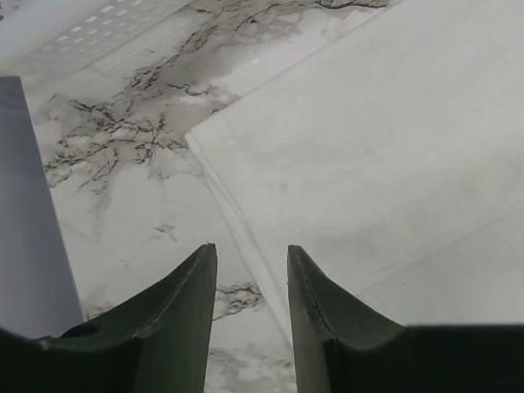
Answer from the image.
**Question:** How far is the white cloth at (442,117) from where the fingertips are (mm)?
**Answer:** 134 mm

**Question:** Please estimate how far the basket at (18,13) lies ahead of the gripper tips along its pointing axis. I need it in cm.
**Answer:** 8.2 cm

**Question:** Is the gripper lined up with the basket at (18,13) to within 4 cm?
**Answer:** no

